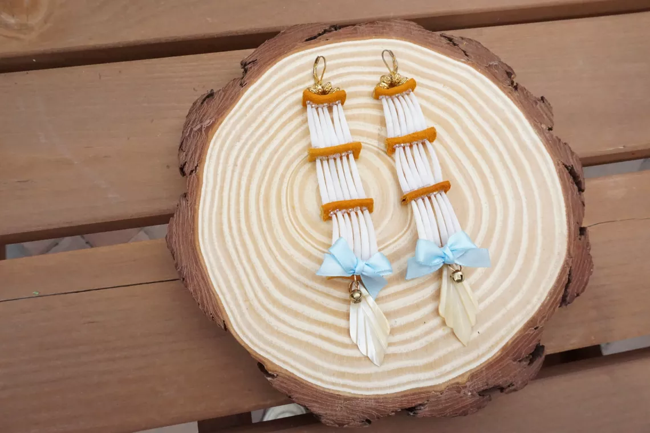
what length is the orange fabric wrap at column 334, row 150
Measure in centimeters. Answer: It's 2.9 centimeters long.
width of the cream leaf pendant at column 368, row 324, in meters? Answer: That'd be about 0.019 meters.
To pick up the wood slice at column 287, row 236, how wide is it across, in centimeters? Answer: 22.4 centimeters or so.
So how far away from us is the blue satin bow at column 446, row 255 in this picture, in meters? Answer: Somewhere near 0.287 meters.
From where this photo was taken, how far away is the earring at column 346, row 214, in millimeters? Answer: About 300 millimeters.
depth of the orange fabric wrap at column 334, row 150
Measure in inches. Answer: 11.9 inches or so.
